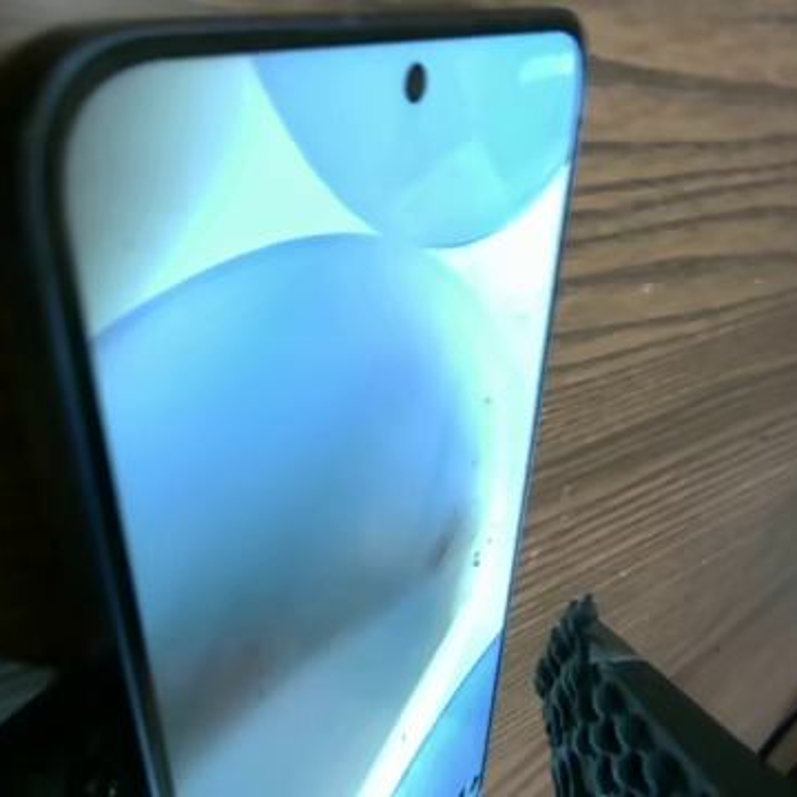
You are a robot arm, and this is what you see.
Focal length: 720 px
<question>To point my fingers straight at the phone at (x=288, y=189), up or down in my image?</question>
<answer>up</answer>
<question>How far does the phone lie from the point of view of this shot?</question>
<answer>around 0.072 meters</answer>
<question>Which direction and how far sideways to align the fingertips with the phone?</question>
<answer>left 0.003 meters</answer>
